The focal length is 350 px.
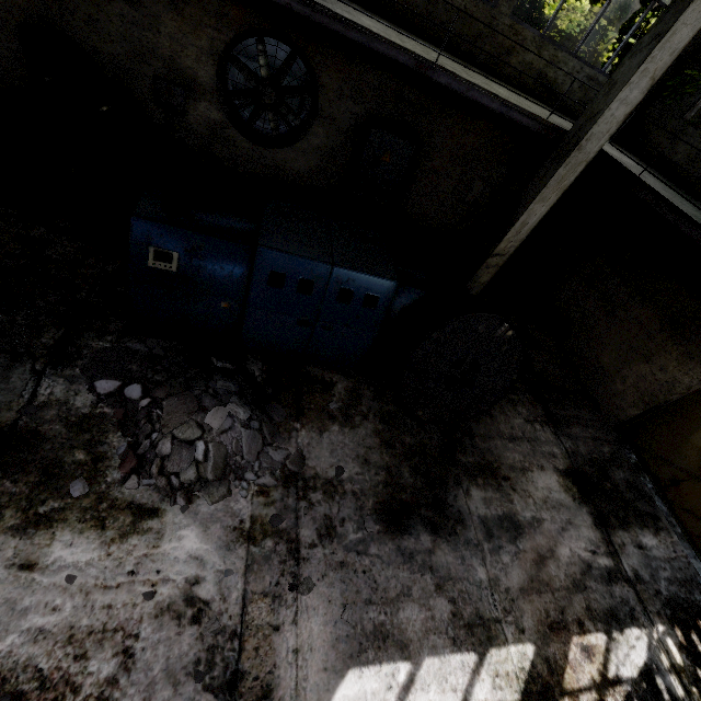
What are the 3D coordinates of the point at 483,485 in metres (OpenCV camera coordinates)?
(2.22, 2.26, 5.84)

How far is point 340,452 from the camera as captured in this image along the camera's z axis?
5258 mm

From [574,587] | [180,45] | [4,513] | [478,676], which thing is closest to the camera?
[4,513]

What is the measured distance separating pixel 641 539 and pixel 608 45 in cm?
1954

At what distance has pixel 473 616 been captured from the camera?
178 inches

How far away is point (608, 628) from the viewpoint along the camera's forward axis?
16.7 ft

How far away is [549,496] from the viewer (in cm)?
621

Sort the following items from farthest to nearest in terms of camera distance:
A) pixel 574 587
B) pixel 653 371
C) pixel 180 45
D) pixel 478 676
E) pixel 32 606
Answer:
1. pixel 653 371
2. pixel 180 45
3. pixel 574 587
4. pixel 478 676
5. pixel 32 606

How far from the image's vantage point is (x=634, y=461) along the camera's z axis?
25.4 ft

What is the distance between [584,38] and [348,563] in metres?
11.1

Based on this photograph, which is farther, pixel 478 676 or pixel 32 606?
pixel 478 676

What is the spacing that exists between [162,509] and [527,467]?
595 centimetres

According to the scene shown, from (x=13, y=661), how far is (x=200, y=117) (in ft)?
30.9

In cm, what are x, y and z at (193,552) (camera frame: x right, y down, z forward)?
(-173, 223, 386)

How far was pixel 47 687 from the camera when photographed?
2934 millimetres

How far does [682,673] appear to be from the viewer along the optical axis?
5.07 meters

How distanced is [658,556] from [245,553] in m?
7.21

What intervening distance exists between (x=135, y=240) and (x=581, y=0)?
14.9 meters

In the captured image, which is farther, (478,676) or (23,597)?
(478,676)

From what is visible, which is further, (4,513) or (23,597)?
(4,513)

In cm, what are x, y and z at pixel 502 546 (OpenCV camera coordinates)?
(228, 294, 528)

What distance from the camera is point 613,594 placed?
546cm

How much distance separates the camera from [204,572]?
379cm
